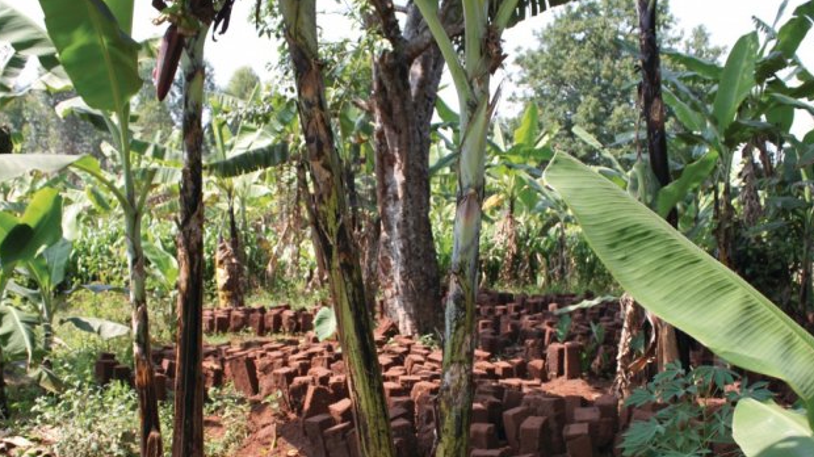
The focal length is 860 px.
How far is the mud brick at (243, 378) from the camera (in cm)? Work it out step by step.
Opposite edges: (239, 354), (248, 397)
Actual size: about 33.5 cm
Size in the image = sqrt((248 - 239)^2 + (397 - 354)^2) = 44 px
Distance from the camera = focal length * actual size / size in the image = 860 * 33.5 / 44 = 654.8 cm
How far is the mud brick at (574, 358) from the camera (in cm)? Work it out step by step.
Opposite edges: (573, 341), (572, 379)
Actual size: about 26.7 cm
Size in the image = sqrt((573 - 572)^2 + (379 - 341)^2) = 38 px
Distance from the camera = focal length * actual size / size in the image = 860 * 26.7 / 38 = 604.3 cm
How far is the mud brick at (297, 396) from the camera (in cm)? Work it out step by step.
Opposite edges: (307, 376), (295, 415)
Actual size: about 26.5 cm
Size in the image = sqrt((307 - 295)^2 + (415 - 376)^2) = 41 px
Distance from the camera = focal length * actual size / size in the image = 860 * 26.5 / 41 = 555.9 cm
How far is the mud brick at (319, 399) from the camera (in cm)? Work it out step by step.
Opposite edges: (313, 384), (313, 416)
Actual size: about 19.7 cm
Size in the image = 416 - 384 = 32 px
Distance from the camera = focal length * actual size / size in the image = 860 * 19.7 / 32 = 529.4 cm
